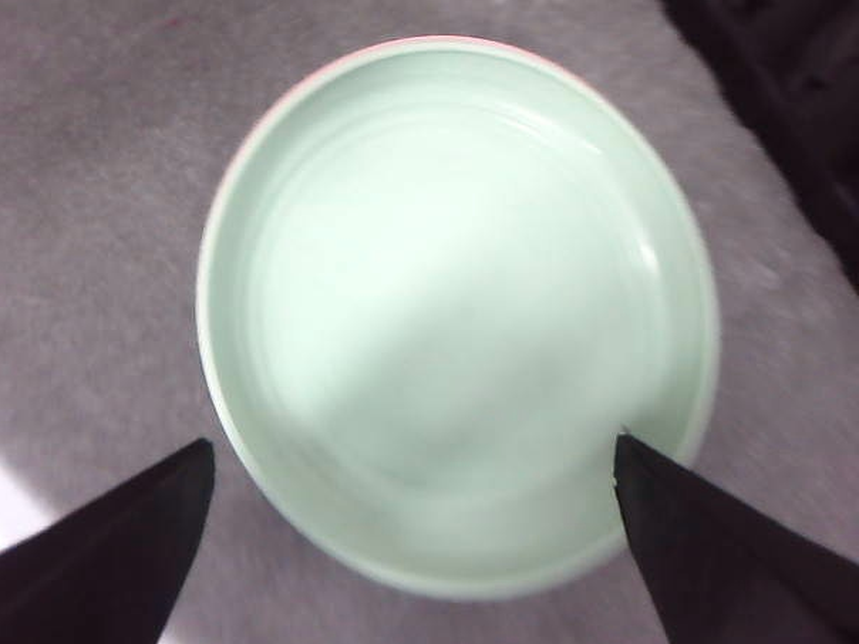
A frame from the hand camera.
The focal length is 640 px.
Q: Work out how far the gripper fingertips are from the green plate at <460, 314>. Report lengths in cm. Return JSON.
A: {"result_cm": 14.2}
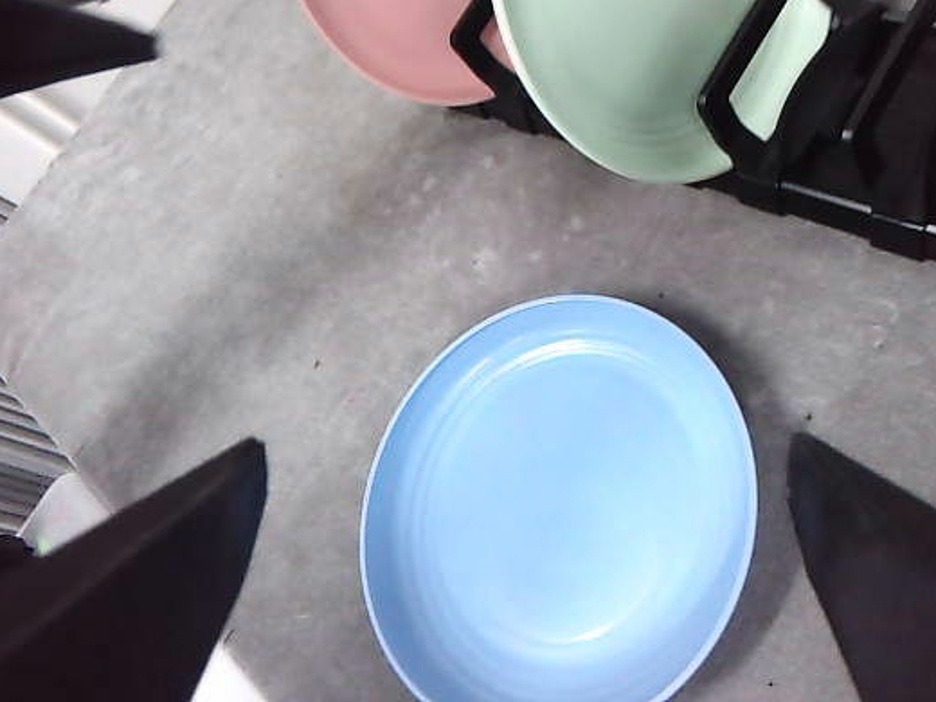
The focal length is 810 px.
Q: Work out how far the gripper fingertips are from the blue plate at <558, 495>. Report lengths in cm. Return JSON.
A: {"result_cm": 27.5}
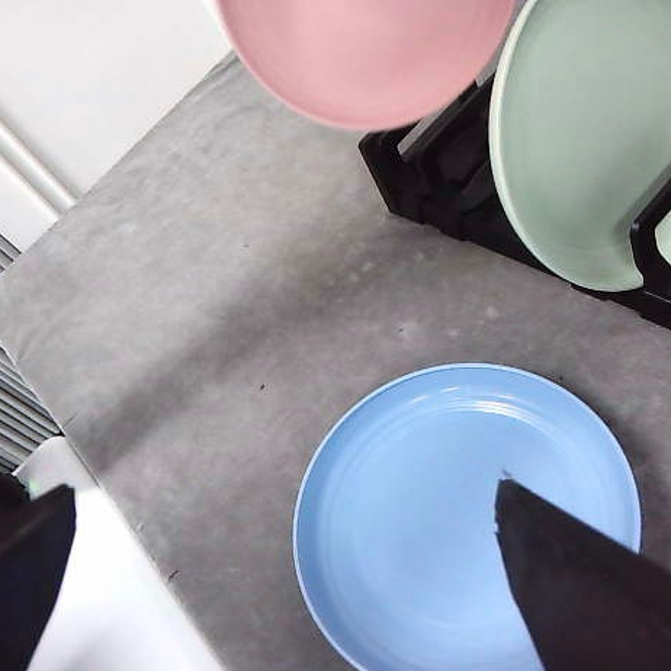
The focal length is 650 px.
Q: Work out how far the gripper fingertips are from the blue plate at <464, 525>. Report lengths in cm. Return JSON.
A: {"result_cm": 29.6}
